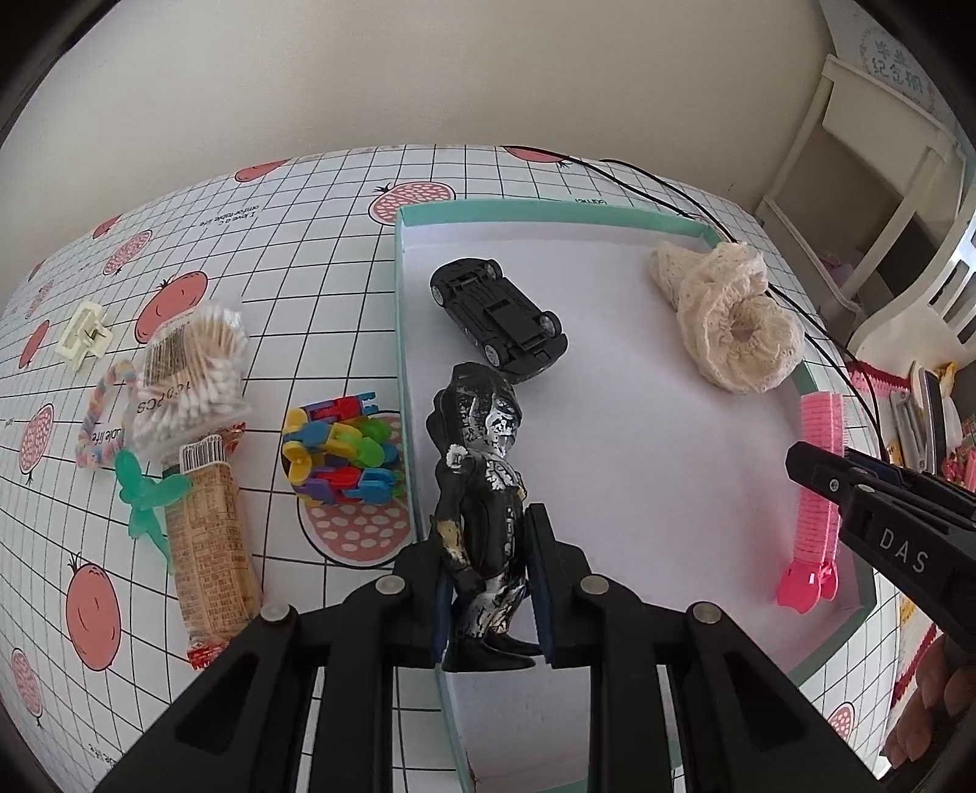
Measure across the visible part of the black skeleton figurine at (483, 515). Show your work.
True size ≈ 2.6 cm
Edges: (431, 520), (522, 513)
Apparent size = √((522 - 431)² + (520 - 513)²) = 91 px
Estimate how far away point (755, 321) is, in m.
0.168
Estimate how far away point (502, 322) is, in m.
0.156
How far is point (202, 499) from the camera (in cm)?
11.4
